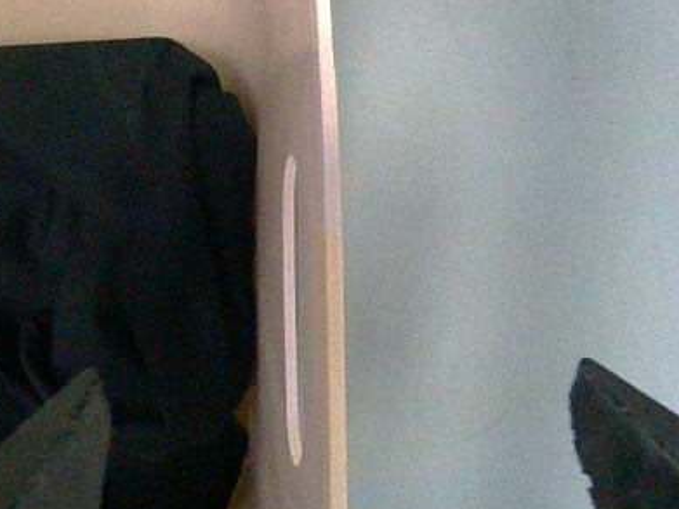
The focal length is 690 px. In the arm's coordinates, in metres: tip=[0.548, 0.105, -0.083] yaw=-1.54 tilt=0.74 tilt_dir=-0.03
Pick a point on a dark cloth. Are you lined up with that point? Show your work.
Dark cloth: at (13, 219)
Going straight down, the gripper lands at: (258, 379)
Error right in the image ~ -0.107 m
Error up in the image ~ 0.066 m
Image right, in the arm's axes = (cos(yaw), sin(yaw)) = (cos(-1.54), sin(-1.54)) = (0.031, -1.000)
Image up, in the arm's axes = (-sin(yaw), cos(yaw)) = (1.000, 0.031)
Move = error right * image right + error up * image up = -0.107 * (0.031, -1.000) + 0.066 * (1.000, 0.031) = (0.063, 0.109) m
Target = tip + move = (0.548, 0.105) + (0.063, 0.109) = (0.611, 0.214) m
Distance to move = sqrt(0.063**2 + 0.109**2) = 0.126 m
Lined up (within 0.02 m)? 0.126 >= 0.02, so no
